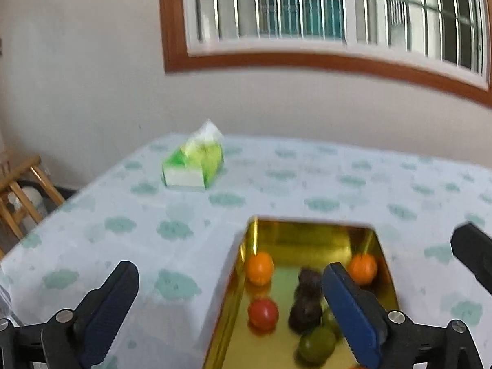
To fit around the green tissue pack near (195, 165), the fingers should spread 4.0 inches.
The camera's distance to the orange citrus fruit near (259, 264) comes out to 11.1 inches.
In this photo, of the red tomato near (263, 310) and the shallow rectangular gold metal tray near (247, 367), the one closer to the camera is the shallow rectangular gold metal tray.
